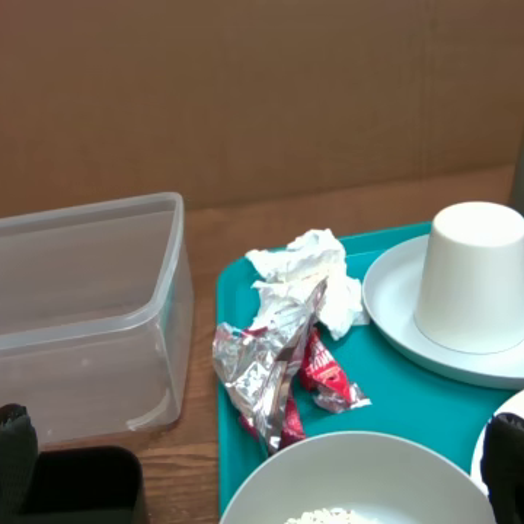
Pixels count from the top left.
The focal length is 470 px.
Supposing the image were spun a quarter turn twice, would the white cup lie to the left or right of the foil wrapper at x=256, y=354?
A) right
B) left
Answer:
B
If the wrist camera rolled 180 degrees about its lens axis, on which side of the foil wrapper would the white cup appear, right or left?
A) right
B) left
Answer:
B
